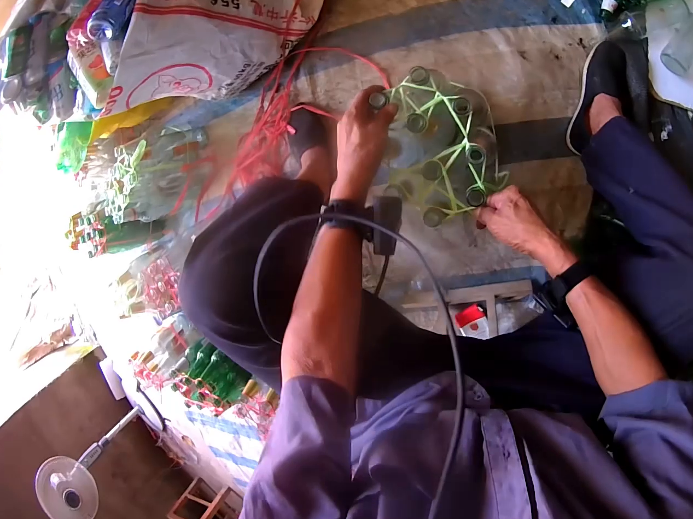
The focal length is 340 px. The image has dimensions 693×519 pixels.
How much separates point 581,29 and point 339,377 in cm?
77.1

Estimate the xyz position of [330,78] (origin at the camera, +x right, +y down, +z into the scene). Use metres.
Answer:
(-0.052, -0.406, 0.686)

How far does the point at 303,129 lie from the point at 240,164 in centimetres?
19.4

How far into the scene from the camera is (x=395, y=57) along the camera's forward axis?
2.026ft

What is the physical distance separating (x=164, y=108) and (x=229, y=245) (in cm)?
80.9

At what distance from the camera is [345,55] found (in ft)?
2.154

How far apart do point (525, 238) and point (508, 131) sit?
0.364 m

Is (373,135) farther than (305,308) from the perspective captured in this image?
Yes

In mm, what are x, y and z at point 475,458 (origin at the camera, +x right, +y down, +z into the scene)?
(99, 165, 227)

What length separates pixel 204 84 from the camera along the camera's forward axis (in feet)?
1.988

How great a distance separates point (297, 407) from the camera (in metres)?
0.275

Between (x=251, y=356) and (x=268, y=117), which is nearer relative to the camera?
(x=251, y=356)

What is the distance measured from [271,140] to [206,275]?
499 mm

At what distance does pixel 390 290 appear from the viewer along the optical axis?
79.1cm

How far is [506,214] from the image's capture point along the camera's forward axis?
0.368 metres

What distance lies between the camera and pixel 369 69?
0.646 m

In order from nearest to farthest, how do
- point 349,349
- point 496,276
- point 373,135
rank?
point 349,349 → point 373,135 → point 496,276

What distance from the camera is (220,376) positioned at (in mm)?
892

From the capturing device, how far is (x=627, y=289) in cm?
29.3

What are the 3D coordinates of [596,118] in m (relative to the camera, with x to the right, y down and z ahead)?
(0.434, -0.265, 0.444)

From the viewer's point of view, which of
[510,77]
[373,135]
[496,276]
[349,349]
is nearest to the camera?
[349,349]

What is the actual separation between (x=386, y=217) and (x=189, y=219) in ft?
2.567

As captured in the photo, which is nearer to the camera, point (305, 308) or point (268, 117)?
point (305, 308)
